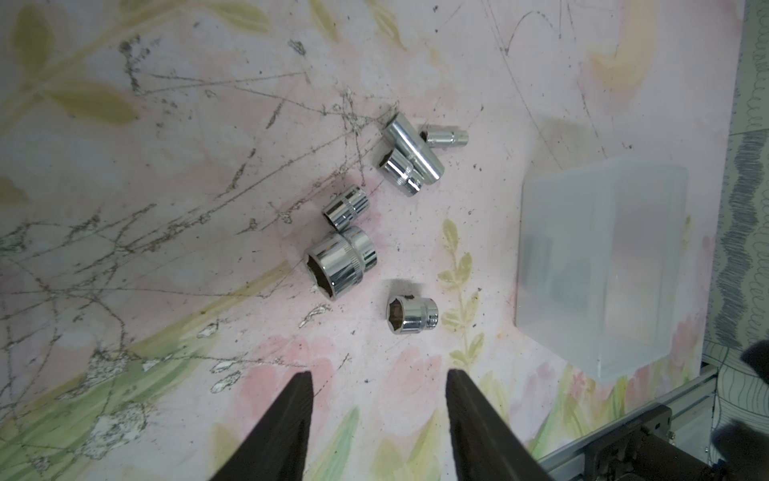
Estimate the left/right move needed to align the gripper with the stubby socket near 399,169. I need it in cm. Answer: Right by 1.3 centimetres.
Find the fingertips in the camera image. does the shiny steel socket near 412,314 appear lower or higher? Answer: Higher.
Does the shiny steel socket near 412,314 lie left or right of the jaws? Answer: Right.
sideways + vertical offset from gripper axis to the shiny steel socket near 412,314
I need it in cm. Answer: Right by 2.2 centimetres, down by 3.3 centimetres.
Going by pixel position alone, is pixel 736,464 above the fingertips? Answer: No.
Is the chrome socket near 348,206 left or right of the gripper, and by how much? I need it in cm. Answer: Left by 1.8 centimetres.
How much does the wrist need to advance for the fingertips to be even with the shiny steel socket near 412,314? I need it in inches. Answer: About 2.8 inches.
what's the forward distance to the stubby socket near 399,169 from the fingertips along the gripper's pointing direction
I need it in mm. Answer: About 105 millimetres.
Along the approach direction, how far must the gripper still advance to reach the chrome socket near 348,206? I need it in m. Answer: About 0.085 metres.
